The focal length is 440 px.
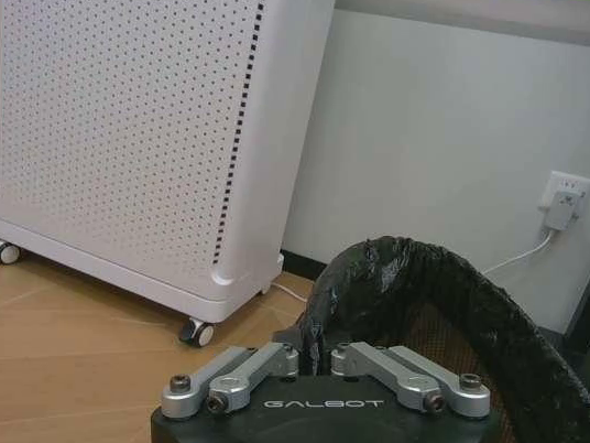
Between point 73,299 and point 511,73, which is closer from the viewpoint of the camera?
point 73,299

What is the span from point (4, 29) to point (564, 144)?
1.158 meters

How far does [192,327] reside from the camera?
2.537 ft

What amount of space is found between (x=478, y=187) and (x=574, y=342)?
0.391 metres

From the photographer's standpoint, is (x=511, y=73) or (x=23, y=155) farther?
(x=511, y=73)

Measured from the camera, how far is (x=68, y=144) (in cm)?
80.4

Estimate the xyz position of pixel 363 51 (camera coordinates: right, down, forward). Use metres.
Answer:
(0.167, -0.412, 1.070)

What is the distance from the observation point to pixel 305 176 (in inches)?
46.30

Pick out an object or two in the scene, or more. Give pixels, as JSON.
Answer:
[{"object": "trash bin", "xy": [451, 298]}]

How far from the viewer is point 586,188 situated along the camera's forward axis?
37.80 inches

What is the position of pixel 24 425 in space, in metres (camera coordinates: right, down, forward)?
(-0.350, 0.265, 0.542)

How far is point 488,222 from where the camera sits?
1044mm

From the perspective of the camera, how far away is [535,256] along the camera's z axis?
1.022 m

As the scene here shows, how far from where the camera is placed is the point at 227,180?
713mm

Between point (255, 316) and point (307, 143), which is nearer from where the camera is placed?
point (255, 316)

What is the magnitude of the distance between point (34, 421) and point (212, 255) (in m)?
0.346

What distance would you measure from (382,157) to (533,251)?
1.374 ft

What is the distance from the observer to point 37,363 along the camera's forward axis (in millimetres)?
657
